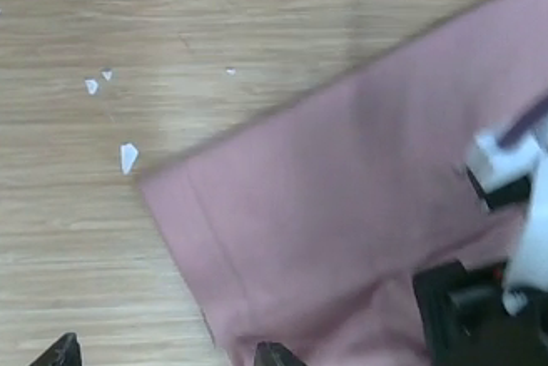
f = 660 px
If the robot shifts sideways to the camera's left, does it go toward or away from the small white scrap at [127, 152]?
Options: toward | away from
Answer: toward
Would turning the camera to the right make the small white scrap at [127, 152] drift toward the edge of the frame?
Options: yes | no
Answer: yes
